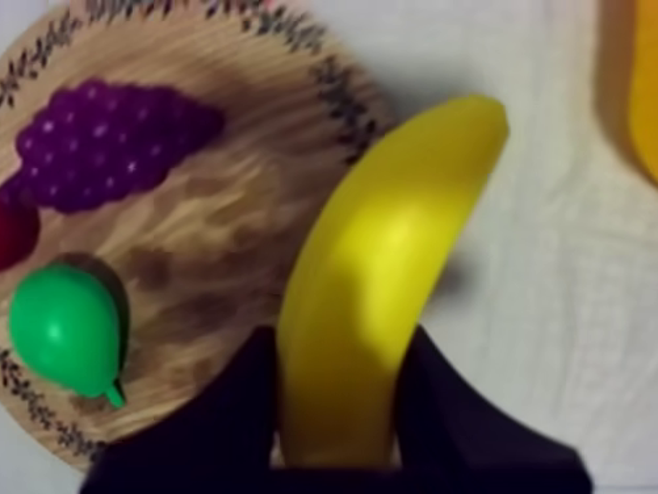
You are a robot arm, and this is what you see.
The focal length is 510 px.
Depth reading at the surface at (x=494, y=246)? Close to 0.271 metres.
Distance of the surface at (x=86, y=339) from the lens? I'd estimate 0.233 metres.
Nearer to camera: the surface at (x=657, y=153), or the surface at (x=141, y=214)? Pretty sure it's the surface at (x=657, y=153).
